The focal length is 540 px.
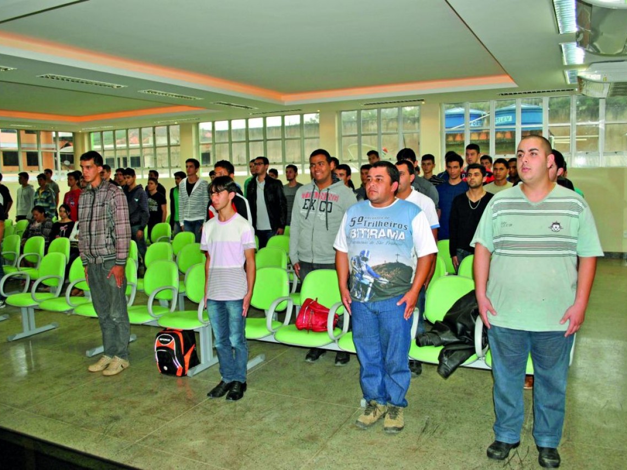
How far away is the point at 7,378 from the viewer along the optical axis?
4.25m

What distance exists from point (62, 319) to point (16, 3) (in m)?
3.22

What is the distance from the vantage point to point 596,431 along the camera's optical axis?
10.1 feet

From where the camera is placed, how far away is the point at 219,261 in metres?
3.61

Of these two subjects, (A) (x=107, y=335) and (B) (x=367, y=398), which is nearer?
(B) (x=367, y=398)

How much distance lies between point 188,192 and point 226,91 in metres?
3.25

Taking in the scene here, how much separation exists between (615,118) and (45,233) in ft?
32.8

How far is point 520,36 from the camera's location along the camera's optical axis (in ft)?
19.3

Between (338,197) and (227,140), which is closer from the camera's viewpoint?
(338,197)

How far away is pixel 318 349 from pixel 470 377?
1258mm

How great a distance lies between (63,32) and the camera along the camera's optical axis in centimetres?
652

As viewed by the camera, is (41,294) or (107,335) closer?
(107,335)

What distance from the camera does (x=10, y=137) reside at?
1645 cm

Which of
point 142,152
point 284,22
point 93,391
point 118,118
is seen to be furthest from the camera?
point 142,152

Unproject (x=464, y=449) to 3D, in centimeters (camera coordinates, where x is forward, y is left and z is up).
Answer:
(293, -83, -117)

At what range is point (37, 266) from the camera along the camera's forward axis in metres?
6.72

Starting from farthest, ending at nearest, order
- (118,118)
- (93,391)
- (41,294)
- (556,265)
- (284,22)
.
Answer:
1. (118,118)
2. (284,22)
3. (41,294)
4. (93,391)
5. (556,265)

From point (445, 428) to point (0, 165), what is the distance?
1688 cm

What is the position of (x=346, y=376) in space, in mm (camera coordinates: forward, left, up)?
(4061, -248, -1067)

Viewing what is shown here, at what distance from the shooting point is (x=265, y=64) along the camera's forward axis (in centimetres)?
839

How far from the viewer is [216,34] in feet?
21.8

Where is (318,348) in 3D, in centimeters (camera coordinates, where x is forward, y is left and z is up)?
(430, -4, -91)

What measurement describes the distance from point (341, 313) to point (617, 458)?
6.18 feet
